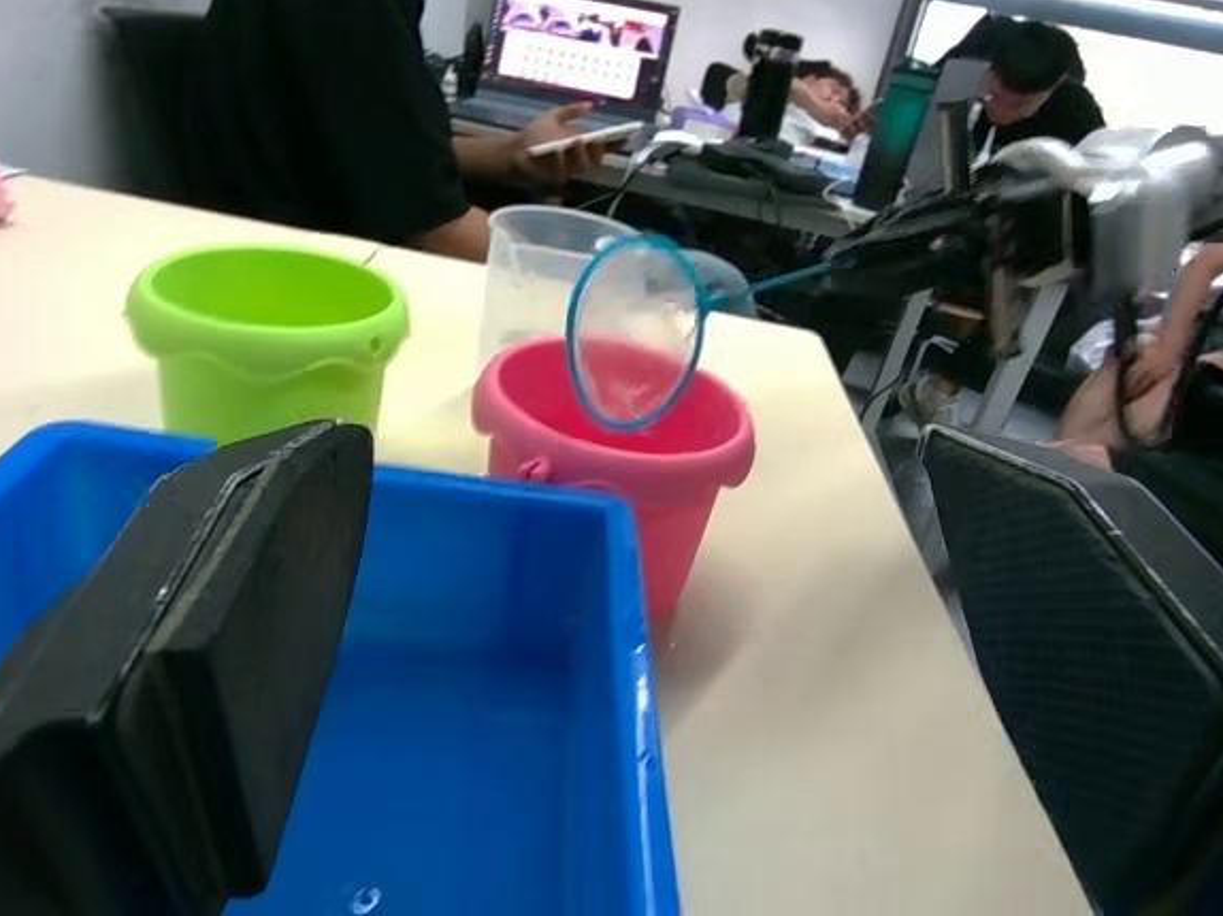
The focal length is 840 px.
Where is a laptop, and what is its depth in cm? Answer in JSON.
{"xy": [563, 52], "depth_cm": 144.8}
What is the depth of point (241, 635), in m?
0.06
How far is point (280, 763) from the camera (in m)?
0.07
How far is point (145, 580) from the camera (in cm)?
6.0
